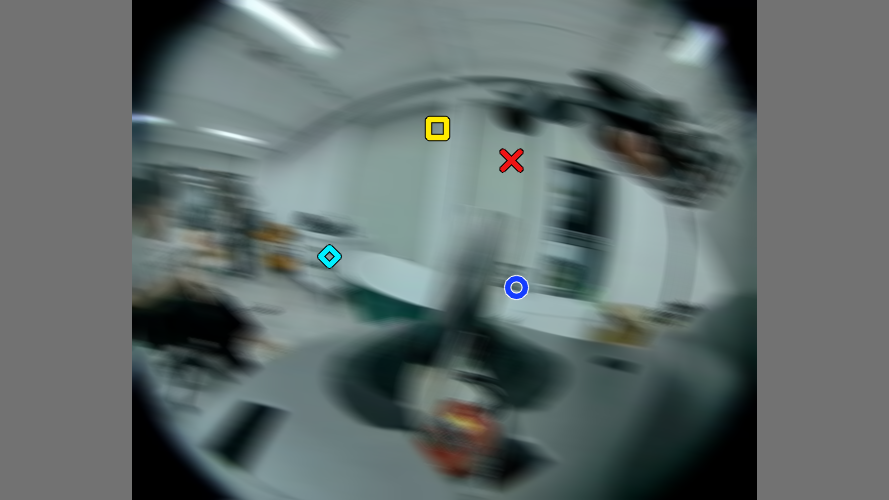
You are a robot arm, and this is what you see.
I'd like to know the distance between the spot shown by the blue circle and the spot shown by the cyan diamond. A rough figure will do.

roughly 1.9 meters

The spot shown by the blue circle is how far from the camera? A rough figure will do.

roughly 1.5 meters

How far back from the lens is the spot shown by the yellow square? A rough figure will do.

roughly 1.5 meters

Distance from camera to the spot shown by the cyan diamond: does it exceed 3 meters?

no

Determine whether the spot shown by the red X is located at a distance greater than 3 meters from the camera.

no

